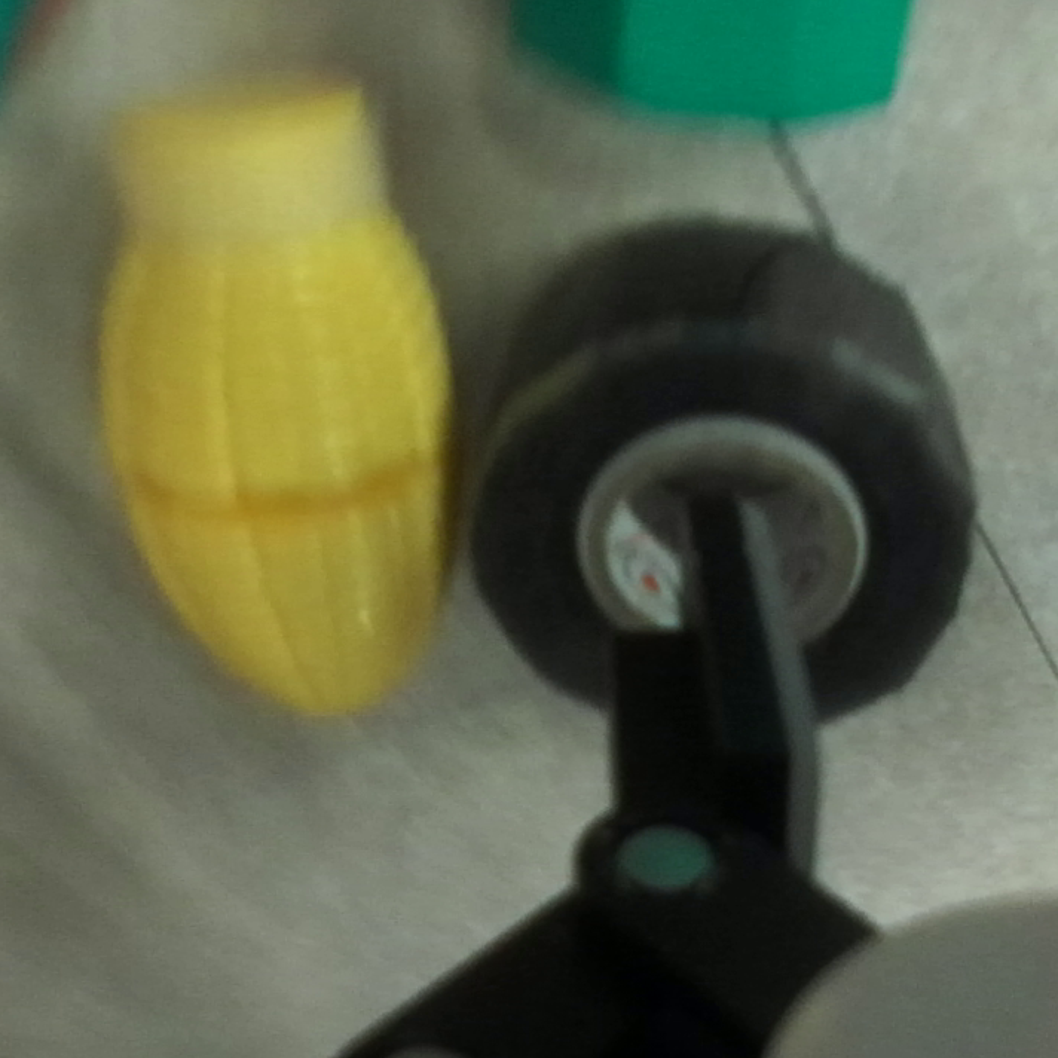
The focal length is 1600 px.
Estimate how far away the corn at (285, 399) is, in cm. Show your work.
Actual size ≈ 3.7 cm
Edges: (98, 399), (450, 399)
Apparent size = 450 - 98 = 352 px
Distance = focal length * actual size / apparent size = 1600 * 3.7 / 352 = 16.8 cm
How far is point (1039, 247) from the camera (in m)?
0.183
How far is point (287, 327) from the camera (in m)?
0.162
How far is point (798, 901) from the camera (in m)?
0.102
